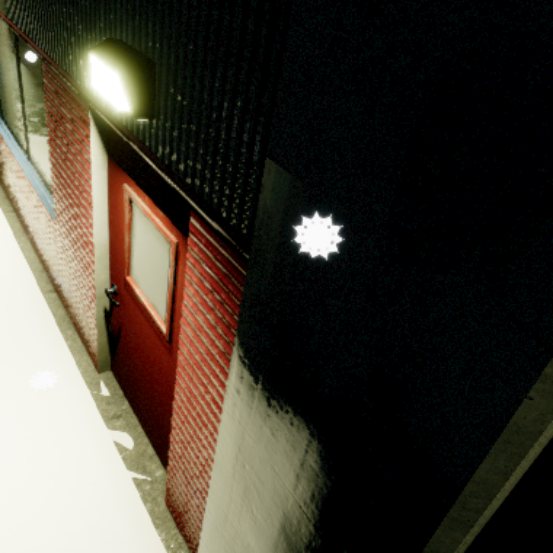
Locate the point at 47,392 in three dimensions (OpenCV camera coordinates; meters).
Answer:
(-1.94, 0.99, 4.11)

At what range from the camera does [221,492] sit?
6.83ft

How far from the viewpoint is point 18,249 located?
5.78 metres

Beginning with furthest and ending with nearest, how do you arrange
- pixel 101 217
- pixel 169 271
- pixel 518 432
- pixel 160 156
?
pixel 101 217 > pixel 169 271 > pixel 160 156 > pixel 518 432

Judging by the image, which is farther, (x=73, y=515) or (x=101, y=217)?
(x=101, y=217)

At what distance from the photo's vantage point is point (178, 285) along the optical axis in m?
2.87

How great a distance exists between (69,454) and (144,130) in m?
2.56

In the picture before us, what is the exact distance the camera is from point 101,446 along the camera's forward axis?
3.76m

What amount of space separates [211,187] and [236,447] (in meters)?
1.10

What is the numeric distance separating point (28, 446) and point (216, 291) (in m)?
2.48

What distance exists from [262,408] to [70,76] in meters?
2.95

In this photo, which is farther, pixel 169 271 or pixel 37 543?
pixel 37 543

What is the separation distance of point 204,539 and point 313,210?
197 centimetres

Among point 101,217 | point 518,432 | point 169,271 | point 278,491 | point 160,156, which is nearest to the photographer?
point 518,432

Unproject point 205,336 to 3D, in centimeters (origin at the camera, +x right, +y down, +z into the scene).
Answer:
(-36, 31, 242)

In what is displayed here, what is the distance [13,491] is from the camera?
3.37 m

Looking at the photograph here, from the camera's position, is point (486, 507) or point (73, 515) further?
point (73, 515)

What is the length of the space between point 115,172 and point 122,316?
120 cm

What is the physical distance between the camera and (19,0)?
4192 mm

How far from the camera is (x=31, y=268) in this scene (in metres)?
5.74

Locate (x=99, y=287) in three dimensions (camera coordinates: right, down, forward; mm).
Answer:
(-1478, 94, 4041)

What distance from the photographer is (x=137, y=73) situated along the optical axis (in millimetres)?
2279

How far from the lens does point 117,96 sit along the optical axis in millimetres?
2325
